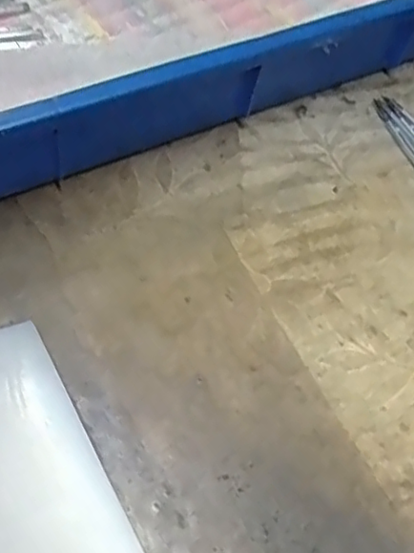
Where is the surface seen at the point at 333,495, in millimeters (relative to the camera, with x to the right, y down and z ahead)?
(65, 114, 331)

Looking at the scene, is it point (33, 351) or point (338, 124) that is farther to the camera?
point (338, 124)

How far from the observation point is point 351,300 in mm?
402

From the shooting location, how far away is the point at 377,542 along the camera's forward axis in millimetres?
320

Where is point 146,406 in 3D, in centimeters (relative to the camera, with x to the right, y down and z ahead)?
(-3.3, 7.1, 34.0)

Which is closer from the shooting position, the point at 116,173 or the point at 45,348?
the point at 45,348

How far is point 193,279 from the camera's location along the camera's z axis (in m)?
0.393

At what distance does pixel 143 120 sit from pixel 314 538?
26.3cm

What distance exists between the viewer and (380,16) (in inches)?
17.42

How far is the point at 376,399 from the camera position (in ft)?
1.203

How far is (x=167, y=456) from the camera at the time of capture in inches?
12.83

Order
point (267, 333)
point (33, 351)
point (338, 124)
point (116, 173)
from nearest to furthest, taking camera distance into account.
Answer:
point (33, 351)
point (267, 333)
point (116, 173)
point (338, 124)

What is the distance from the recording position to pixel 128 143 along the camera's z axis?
41.9 centimetres

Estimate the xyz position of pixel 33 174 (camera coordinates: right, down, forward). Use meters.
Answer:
(-0.110, -0.065, 0.393)

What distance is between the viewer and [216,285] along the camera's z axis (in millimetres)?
394

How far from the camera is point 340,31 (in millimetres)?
439

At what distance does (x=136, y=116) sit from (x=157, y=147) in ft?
0.180

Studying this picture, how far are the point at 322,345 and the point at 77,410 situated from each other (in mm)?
150

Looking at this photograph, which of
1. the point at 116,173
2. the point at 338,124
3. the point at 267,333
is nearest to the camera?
the point at 267,333

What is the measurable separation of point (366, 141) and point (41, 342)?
0.286 meters

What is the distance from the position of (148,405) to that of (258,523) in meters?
0.083

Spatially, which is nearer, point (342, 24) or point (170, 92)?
point (170, 92)

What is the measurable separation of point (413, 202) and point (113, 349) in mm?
239
